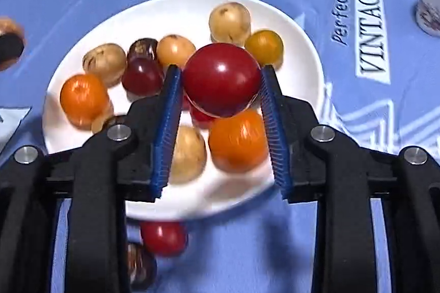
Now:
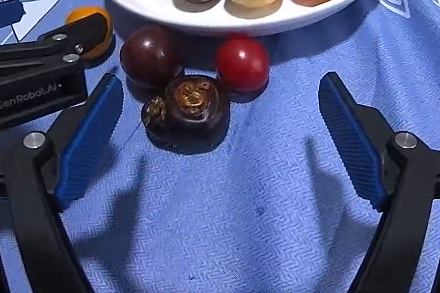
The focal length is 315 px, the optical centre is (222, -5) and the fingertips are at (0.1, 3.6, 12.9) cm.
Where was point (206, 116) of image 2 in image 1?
[133, 275]
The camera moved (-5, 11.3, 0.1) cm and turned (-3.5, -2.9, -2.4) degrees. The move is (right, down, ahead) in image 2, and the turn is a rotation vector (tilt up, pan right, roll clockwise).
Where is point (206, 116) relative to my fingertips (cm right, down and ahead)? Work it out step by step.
In image 1: (133, 275)
Lens distortion: too large to triangulate
Estimated depth: about 15.0 cm
Right of the camera: about -0.8 cm
Down from the camera: about 6.1 cm
From the fingertips = (right, down, depth) - fingertips = (-0.8, 6.1, 15.0) - (0.1, 3.6, 12.9) = (-0.9, 2.5, 2.1) cm
Would the fingertips close on that exact spot? no
